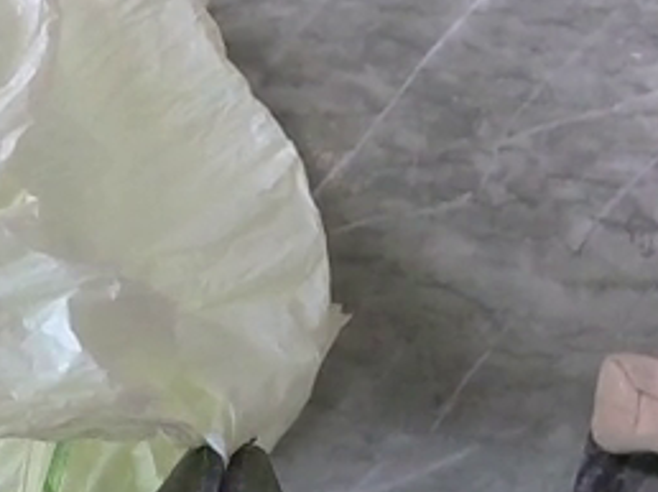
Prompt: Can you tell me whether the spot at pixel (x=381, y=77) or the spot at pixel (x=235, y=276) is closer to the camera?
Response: spot at pixel (x=235, y=276)

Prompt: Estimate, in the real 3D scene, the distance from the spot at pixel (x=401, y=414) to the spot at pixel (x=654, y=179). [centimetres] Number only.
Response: 10.8

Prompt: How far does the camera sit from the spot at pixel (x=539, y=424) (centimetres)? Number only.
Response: 31.8

